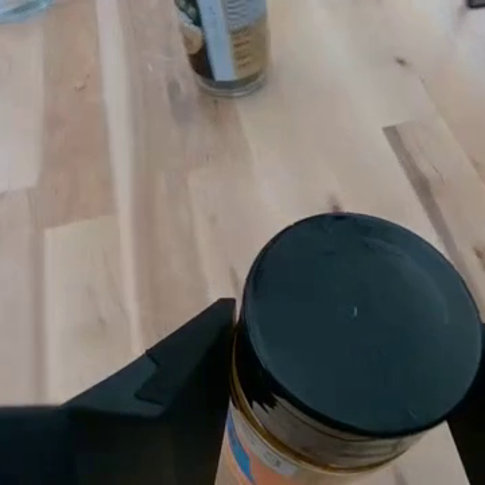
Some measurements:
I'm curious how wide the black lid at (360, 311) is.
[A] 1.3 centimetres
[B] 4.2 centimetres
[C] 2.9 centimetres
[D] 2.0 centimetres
B
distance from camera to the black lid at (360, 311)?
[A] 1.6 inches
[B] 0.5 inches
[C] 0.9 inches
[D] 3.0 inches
D
